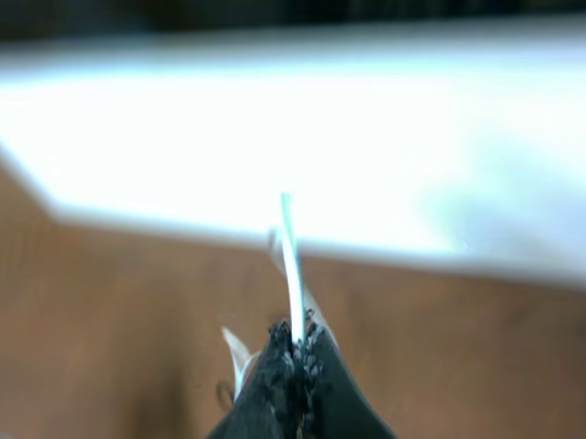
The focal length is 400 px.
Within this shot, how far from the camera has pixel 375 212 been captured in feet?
2.097

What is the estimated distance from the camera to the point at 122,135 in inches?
27.66

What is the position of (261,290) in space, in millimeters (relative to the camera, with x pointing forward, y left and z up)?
(756, 59, -136)

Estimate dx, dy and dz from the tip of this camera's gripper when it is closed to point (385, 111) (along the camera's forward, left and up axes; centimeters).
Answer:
(40.4, -11.7, 17.1)

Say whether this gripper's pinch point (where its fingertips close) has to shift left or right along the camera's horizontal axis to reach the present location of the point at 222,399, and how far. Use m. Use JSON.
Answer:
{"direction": "left", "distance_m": 0.112}

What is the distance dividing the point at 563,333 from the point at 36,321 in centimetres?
97.8

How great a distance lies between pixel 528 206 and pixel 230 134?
0.439 meters

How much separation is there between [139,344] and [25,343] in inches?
10.61

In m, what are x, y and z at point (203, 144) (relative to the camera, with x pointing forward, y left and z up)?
(0.651, 0.148, 0.124)

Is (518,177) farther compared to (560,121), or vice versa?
(518,177)

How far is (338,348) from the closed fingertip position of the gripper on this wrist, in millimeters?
585

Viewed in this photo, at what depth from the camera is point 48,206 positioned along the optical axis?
1.027m

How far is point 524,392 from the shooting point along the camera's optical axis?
54.7cm

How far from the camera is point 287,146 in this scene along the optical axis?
1.953ft

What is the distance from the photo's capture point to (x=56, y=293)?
87.3 centimetres

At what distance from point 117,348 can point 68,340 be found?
0.120 metres

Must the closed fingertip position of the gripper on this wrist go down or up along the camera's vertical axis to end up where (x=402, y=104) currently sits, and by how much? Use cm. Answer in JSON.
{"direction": "up", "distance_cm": 17.5}

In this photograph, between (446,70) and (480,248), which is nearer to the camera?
(446,70)

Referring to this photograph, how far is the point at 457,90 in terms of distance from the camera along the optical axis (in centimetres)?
44.9

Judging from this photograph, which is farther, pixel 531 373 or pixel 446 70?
pixel 531 373

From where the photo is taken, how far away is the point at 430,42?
16.91 inches

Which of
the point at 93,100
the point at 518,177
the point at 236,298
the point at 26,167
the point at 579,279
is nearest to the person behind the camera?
the point at 518,177

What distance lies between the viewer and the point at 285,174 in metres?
0.641

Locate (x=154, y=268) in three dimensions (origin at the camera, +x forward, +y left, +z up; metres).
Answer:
(0.855, 0.300, -0.107)

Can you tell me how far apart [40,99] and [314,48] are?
0.529 metres

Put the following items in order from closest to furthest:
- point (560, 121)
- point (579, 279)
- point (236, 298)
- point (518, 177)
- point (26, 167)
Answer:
point (560, 121)
point (518, 177)
point (579, 279)
point (236, 298)
point (26, 167)

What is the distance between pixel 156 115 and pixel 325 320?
44.2cm
